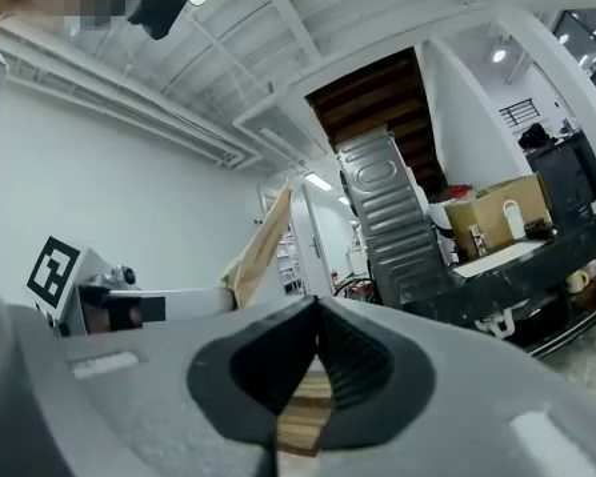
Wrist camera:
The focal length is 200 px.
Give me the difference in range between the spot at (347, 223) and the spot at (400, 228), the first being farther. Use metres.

The spot at (347, 223) sits 3.18m further back.

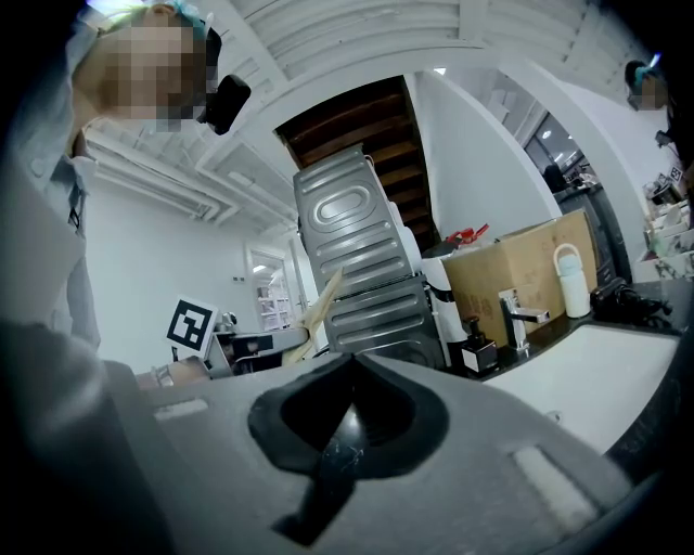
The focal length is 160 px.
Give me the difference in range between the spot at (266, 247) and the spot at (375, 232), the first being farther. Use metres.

The spot at (266, 247) sits 1.87m further back.

